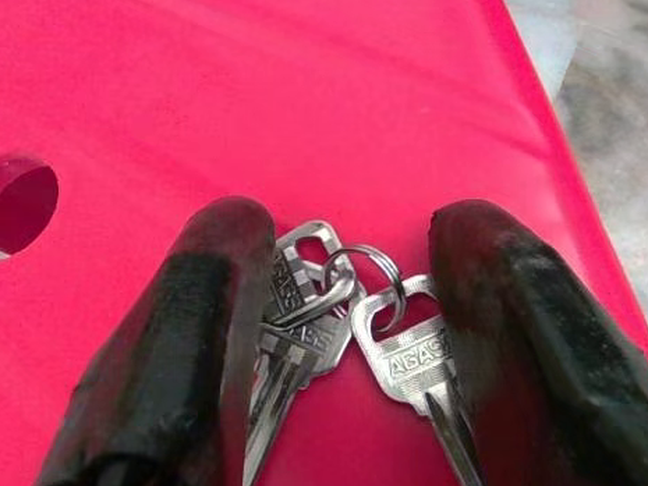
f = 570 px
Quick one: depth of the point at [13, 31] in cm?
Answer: 15.8
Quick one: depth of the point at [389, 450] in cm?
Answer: 9.5
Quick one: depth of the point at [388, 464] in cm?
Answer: 9.4
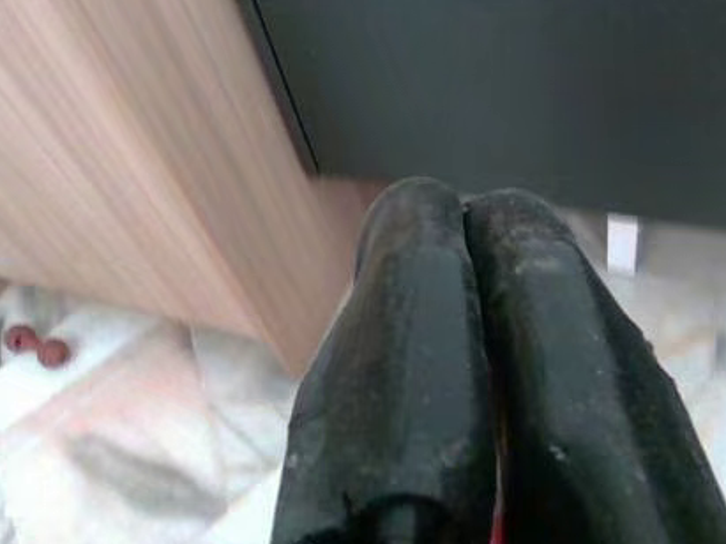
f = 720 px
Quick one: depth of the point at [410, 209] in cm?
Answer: 8.1
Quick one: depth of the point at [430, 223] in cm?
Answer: 7.6
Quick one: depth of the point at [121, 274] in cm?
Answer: 90.6
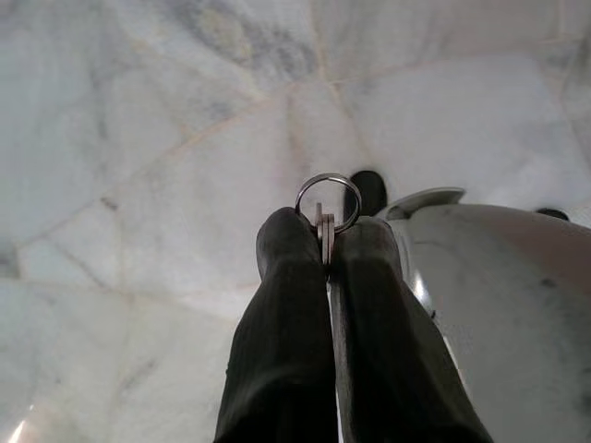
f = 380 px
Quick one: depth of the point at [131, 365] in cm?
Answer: 72.8
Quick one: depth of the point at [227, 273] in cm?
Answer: 68.1
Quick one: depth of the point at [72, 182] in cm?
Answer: 69.2
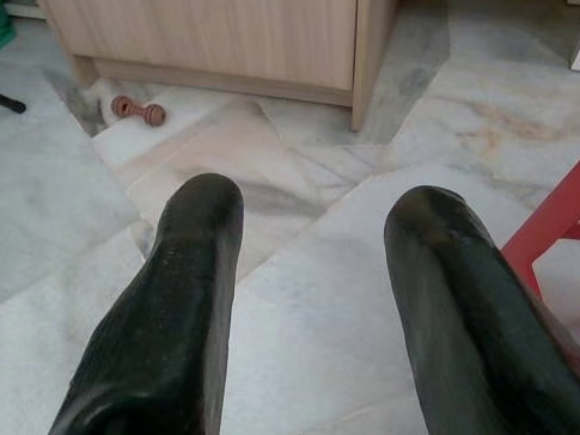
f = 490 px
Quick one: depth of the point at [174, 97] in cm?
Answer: 93.8
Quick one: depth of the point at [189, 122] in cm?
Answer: 89.2
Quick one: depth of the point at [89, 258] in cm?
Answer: 73.4
